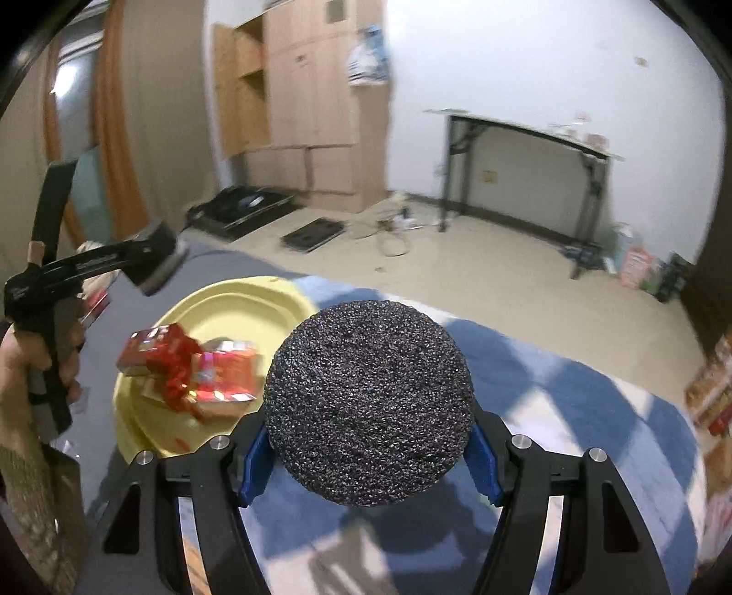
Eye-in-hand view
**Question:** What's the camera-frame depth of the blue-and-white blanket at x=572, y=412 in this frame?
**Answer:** approximately 25.7cm

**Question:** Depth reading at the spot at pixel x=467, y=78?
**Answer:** approximately 136.7cm

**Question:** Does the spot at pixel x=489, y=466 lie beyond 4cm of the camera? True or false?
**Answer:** true

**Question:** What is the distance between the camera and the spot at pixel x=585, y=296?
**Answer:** approximately 133.0cm

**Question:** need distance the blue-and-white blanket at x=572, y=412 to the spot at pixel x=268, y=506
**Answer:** approximately 33.7cm

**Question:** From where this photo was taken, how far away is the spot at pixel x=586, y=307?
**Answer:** approximately 126.2cm

